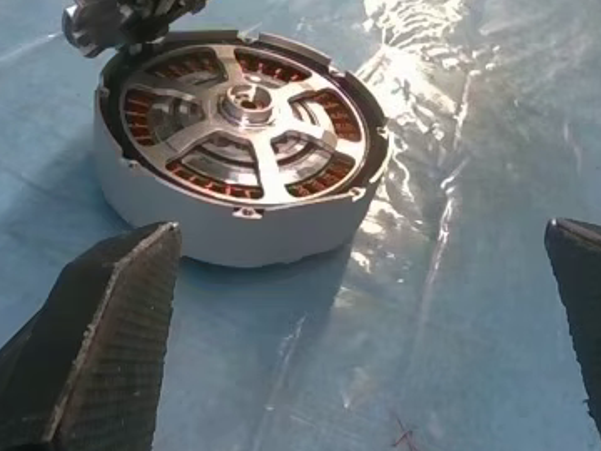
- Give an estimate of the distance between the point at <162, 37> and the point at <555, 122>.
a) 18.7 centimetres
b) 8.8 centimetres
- a
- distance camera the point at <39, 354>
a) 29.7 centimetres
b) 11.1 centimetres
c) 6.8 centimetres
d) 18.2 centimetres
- c
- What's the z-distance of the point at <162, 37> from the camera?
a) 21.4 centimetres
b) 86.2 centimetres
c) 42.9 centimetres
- a
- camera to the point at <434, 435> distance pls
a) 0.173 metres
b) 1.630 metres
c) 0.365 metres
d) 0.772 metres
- a
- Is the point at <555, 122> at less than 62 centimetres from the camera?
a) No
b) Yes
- b
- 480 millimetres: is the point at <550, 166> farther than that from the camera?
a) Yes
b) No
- b
